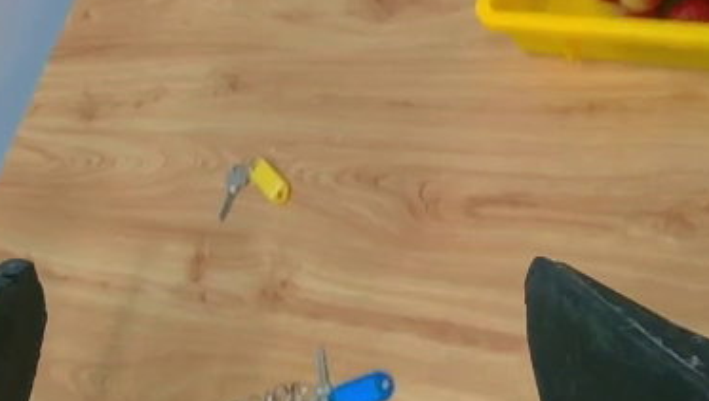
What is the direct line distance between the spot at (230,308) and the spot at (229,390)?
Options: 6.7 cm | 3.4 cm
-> 6.7 cm
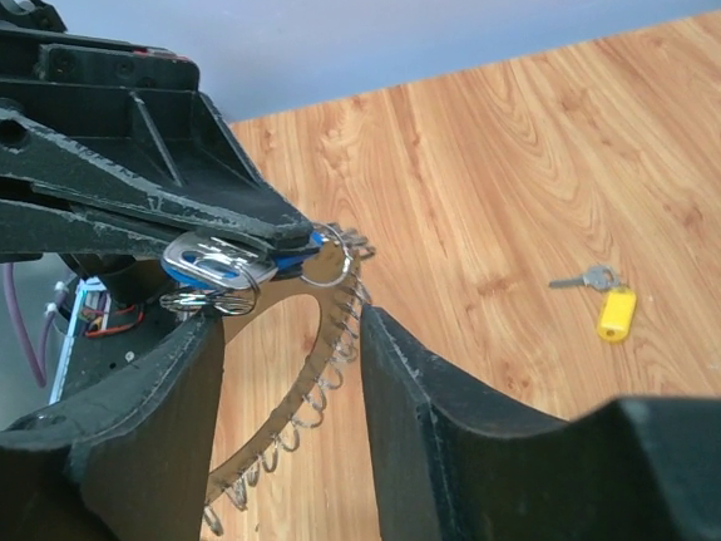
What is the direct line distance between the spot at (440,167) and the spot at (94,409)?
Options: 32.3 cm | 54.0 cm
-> 54.0 cm
